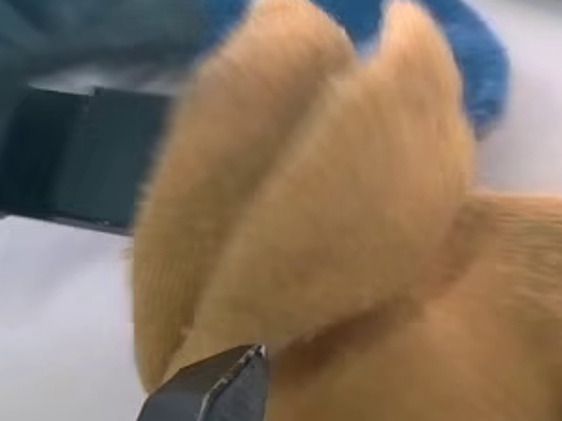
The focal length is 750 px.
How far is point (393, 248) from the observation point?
0.372 feet

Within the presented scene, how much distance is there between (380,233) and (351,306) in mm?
13

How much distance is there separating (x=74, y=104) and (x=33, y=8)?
0.062 metres

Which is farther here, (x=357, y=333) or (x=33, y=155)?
(x=33, y=155)

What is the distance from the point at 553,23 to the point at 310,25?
0.146 m

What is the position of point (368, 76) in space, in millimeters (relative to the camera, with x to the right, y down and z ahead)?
(13, -20, 111)

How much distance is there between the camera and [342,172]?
109 millimetres

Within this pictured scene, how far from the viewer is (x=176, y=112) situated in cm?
11.6

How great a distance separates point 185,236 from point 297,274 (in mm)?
18

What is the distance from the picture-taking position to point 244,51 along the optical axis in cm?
11.5

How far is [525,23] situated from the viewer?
9.33 inches

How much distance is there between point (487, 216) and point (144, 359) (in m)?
0.064

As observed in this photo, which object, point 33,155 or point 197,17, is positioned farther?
point 33,155

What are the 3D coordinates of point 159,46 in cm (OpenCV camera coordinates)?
(-1.5, -2.1, 10.1)

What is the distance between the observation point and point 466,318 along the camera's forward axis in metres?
0.120

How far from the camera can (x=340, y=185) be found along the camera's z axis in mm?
110

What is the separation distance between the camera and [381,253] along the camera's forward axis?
11.3cm

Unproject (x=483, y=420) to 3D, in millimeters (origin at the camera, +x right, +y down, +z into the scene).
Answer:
(31, 32, 109)

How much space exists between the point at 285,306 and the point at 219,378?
0.097 ft

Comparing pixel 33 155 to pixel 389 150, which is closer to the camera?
pixel 389 150

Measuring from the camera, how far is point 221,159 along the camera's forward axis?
0.112 m
